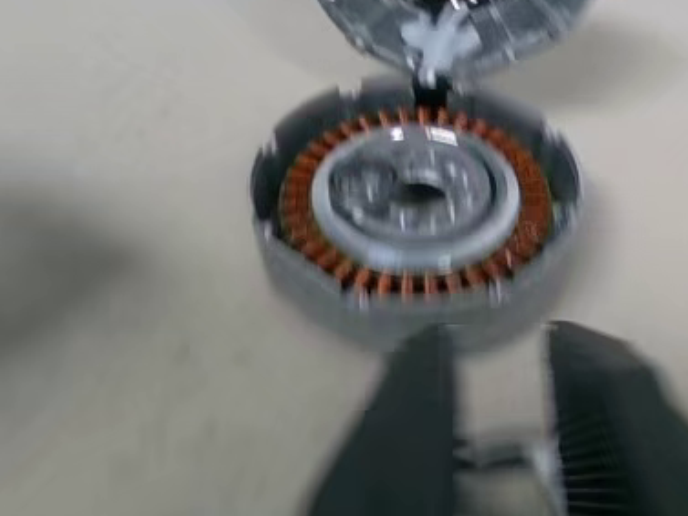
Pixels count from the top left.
The estimated depth of the spot at [132, 349] from the camera is 20.3 cm.
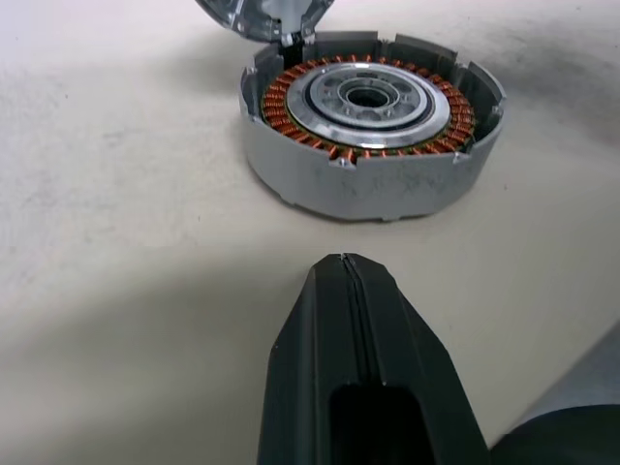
The estimated depth of the spot at [485, 74] from the camera is 14.4 cm.
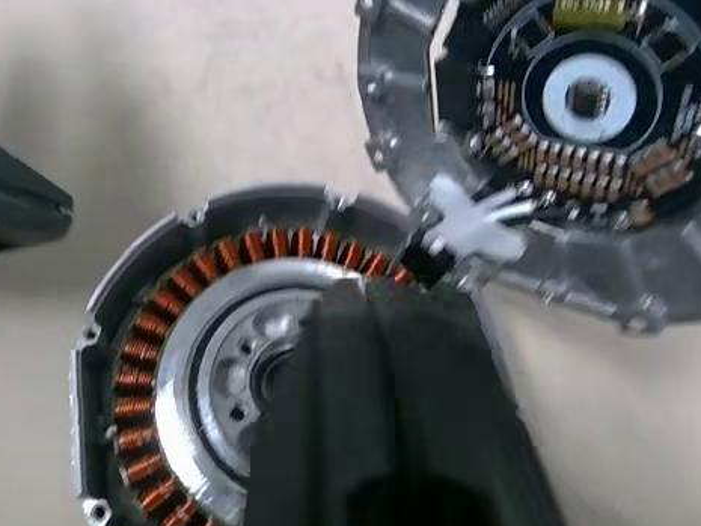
The estimated depth of the spot at [551, 244] from the camera is 12.7 cm.
